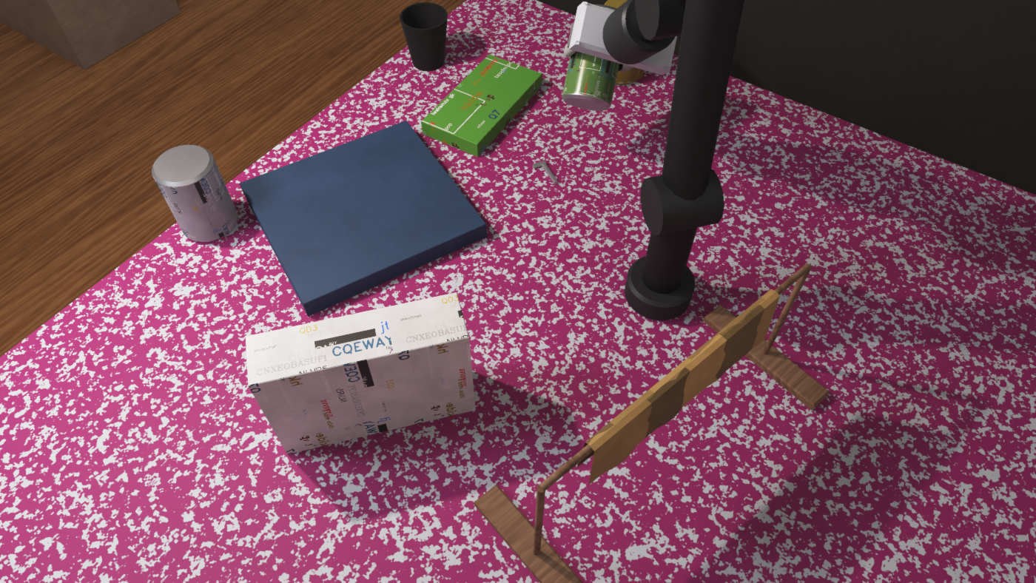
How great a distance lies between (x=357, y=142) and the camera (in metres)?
1.063

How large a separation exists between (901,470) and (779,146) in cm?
50.9

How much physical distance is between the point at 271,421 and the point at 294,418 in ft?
0.074

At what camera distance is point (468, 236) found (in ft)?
3.178

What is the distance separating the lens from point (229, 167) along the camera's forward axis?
2206 millimetres

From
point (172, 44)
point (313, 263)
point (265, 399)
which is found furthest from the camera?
point (172, 44)

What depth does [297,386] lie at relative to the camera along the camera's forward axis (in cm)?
70.7

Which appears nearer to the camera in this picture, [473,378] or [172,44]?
[473,378]

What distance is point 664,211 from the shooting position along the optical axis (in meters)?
0.766

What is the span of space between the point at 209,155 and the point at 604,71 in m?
0.509

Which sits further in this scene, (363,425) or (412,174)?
(412,174)

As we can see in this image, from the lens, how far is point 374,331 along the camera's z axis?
72.2 cm

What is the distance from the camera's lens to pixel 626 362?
876mm

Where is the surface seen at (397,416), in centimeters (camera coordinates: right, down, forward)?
(-12.9, 13.4, 80.1)

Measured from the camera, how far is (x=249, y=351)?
2.323 ft

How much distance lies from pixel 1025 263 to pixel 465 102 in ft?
2.599

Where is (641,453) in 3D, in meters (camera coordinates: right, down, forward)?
(0.134, 0.176, 0.806)
